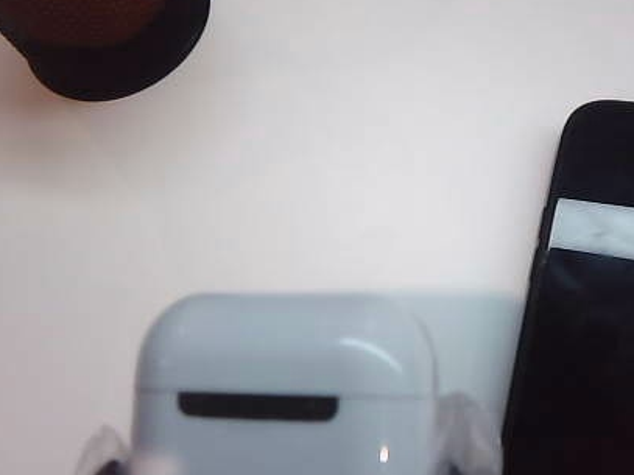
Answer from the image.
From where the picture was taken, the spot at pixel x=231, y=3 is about 30.8 centimetres away.
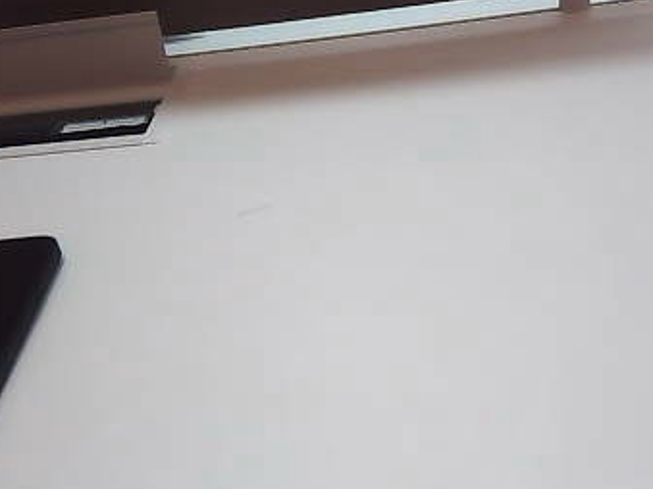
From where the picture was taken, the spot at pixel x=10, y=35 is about 71.5 centimetres away.
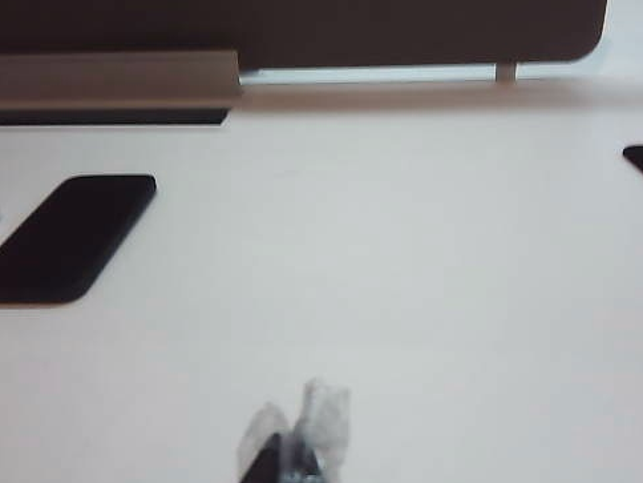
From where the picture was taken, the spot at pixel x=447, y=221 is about 46.4 centimetres away.
